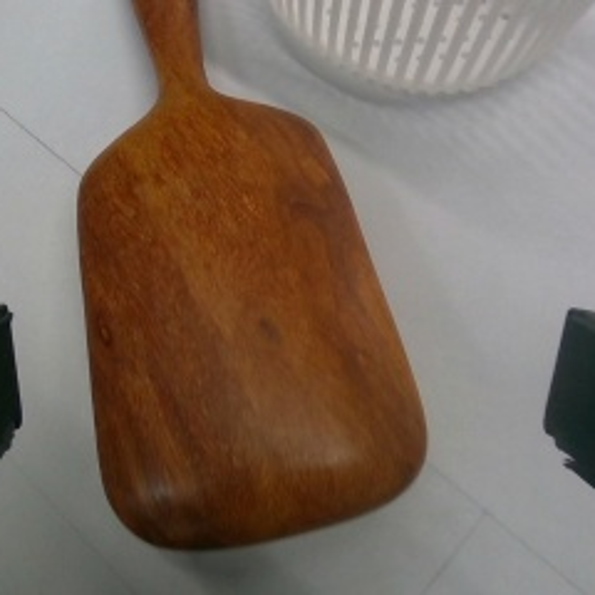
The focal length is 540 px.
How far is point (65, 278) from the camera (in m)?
0.202
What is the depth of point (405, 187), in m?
0.196
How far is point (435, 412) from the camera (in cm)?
17.5
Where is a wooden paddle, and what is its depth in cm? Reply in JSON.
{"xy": [261, 435], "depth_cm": 12.7}
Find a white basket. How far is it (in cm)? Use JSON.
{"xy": [392, 45], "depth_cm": 17.7}
